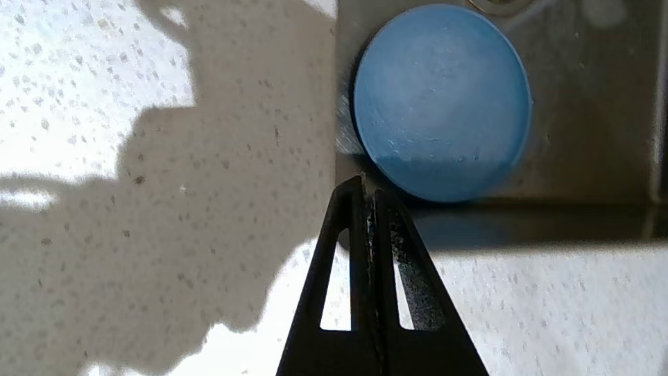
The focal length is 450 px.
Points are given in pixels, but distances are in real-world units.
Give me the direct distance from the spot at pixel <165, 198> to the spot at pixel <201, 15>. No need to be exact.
around 9 cm

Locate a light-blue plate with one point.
<442, 100>

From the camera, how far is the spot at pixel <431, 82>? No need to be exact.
around 48 cm

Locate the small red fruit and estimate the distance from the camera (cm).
I can't find the small red fruit in this picture.

